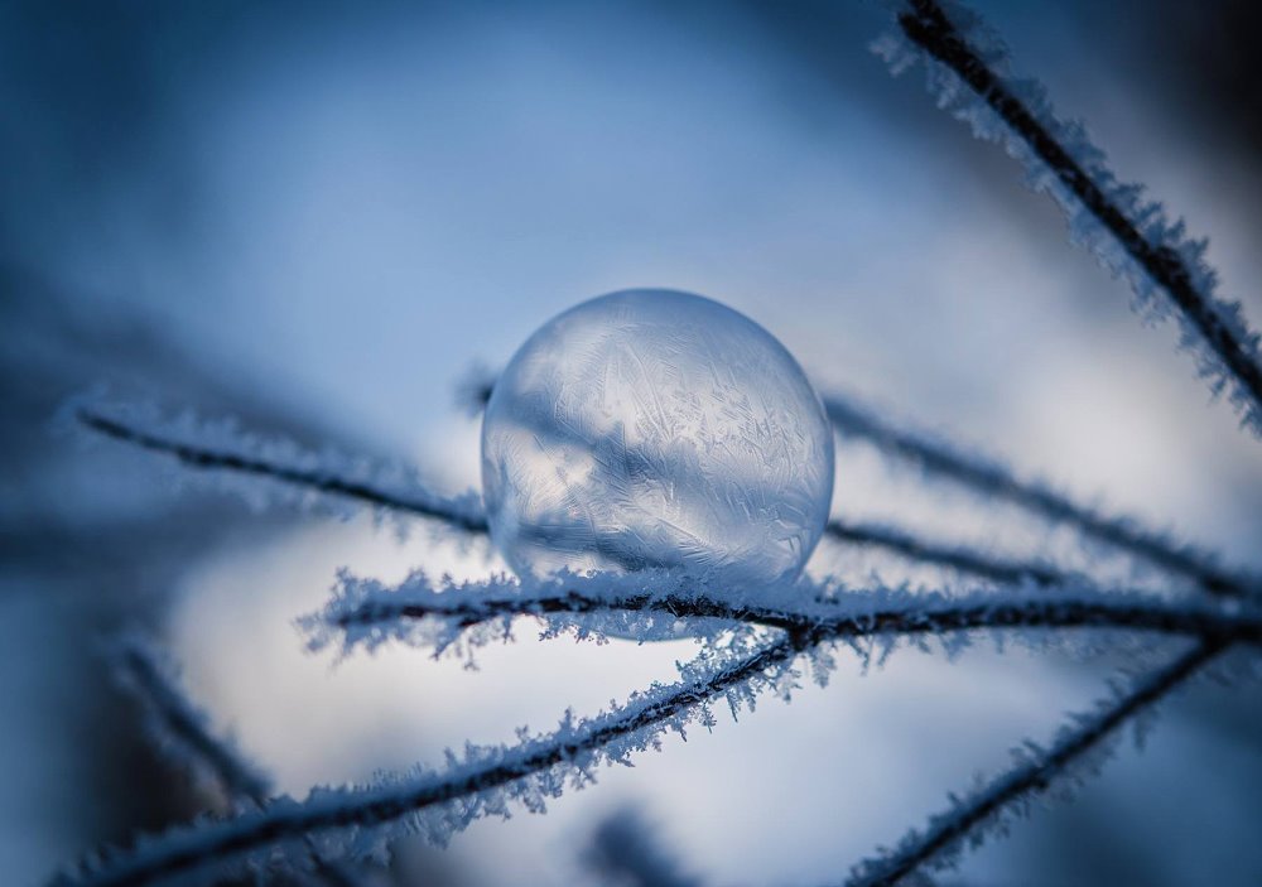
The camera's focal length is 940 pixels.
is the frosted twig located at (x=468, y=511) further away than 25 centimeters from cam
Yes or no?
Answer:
No
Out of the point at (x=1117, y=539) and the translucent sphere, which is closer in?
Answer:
The translucent sphere
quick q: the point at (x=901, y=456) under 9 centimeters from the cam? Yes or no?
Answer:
No
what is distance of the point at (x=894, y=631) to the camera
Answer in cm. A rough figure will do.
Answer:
Roughly 8 centimeters
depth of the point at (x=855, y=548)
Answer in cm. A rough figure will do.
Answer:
Roughly 13 centimeters
